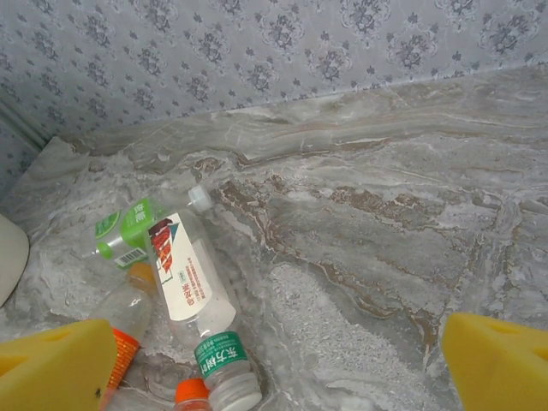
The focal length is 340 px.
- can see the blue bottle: NO
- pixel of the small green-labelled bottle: x=223, y=364
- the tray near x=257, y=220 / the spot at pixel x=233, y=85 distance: Not in frame
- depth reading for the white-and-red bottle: 12.2 inches
